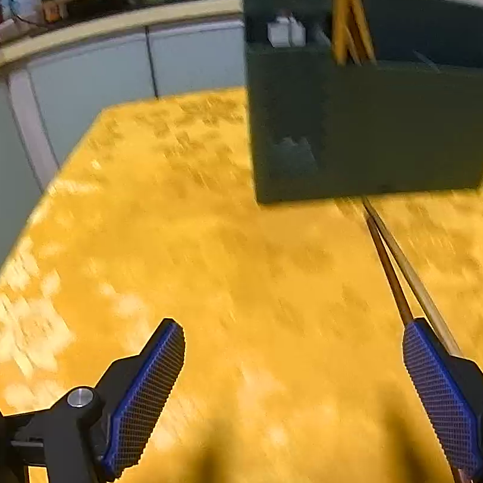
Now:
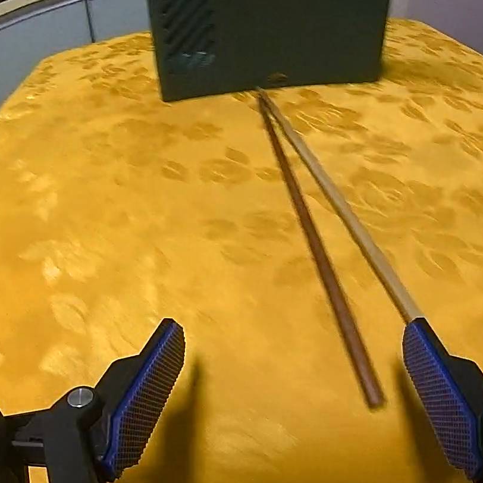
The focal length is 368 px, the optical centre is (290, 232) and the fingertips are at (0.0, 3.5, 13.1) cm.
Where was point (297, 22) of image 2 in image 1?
[412, 130]
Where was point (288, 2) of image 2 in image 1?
[406, 108]
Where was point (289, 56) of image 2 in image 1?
[397, 164]
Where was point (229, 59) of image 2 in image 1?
[337, 166]
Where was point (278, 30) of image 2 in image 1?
[392, 138]
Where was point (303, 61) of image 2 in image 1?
[410, 169]
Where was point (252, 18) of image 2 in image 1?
[366, 124]
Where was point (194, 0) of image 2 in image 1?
[305, 97]
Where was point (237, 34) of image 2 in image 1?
[347, 139]
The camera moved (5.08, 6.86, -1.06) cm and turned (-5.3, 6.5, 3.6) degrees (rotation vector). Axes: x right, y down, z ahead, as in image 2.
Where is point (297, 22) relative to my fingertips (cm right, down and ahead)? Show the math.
In image 1: (412, 130)
Lens distortion: too large to triangulate
Estimated depth ≈ 26.8 cm
Right of the camera ≈ 0.6 cm
Down from the camera ≈ -17.4 cm
From the fingertips = (right, down, depth) - fingertips = (0.6, -17.4, 26.8) - (0.0, 3.5, 13.1) = (0.6, -20.9, 13.7) cm
If I closed now, would that point be between the fingertips? no
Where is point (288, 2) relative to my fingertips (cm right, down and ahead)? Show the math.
In image 1: (406, 108)
Lens distortion: too large to triangulate
Estimated depth ≈ 25.2 cm
Right of the camera ≈ -0.2 cm
Down from the camera ≈ -18.5 cm
From the fingertips = (right, down, depth) - fingertips = (-0.2, -18.5, 25.2) - (0.0, 3.5, 13.1) = (-0.2, -22.0, 12.1) cm
If I closed now, would that point be between the fingertips? no
